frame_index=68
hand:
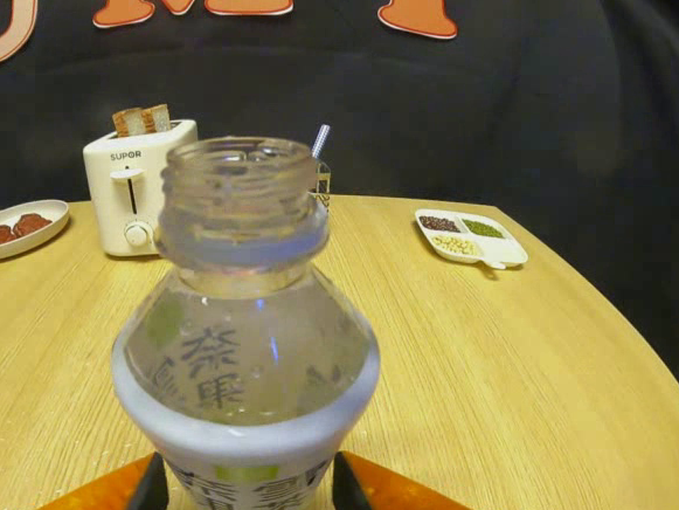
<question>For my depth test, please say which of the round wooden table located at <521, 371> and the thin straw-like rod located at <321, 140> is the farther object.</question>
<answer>thin straw-like rod</answer>
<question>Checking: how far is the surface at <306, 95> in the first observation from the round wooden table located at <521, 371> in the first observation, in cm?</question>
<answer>56.2</answer>
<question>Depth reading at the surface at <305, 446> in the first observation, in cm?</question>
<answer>7.6</answer>
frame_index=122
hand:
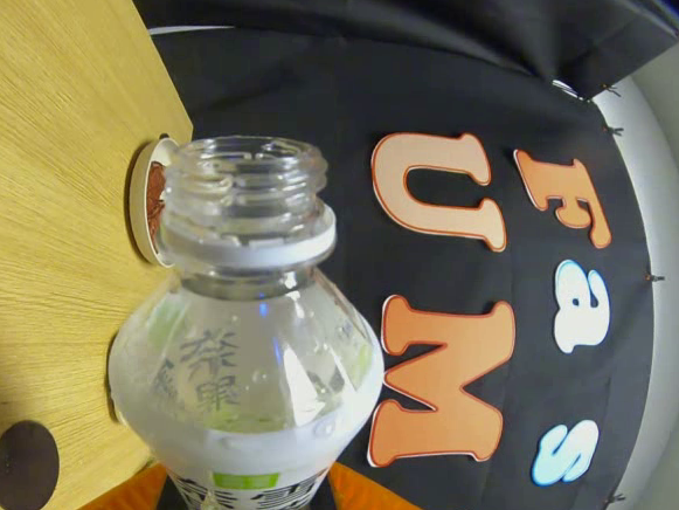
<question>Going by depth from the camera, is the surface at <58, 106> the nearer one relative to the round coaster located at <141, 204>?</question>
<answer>yes</answer>
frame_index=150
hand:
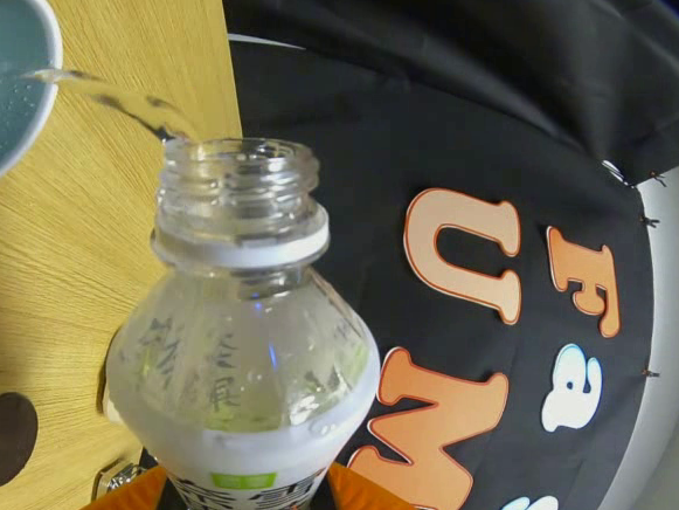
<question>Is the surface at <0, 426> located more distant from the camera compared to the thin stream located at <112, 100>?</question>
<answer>no</answer>
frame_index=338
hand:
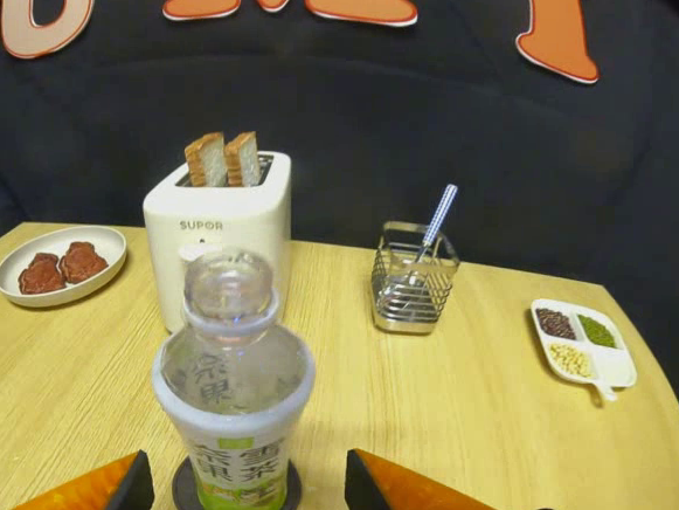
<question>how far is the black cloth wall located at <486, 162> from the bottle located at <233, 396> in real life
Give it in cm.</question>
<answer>51.6</answer>
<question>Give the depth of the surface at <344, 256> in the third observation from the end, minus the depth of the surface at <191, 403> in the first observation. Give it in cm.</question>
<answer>65.3</answer>
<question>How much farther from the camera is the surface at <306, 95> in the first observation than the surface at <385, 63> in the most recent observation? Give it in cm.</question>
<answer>15.2</answer>
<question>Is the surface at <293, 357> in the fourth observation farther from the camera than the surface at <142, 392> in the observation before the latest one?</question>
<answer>yes</answer>
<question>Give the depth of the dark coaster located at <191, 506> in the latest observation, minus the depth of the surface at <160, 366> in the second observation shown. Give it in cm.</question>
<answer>11.6</answer>
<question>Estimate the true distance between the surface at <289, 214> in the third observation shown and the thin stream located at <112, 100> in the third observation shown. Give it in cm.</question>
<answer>34.8</answer>
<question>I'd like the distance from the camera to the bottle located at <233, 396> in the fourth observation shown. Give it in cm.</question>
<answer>11.0</answer>
